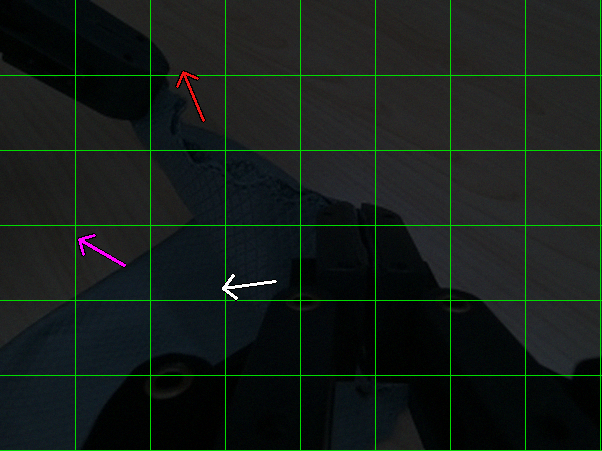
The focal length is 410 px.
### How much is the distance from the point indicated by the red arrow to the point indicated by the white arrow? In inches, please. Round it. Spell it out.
six inches

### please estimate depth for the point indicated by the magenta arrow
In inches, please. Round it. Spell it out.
eight inches

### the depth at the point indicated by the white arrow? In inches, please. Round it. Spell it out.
seven inches

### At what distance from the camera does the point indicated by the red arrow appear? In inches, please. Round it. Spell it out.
ten inches

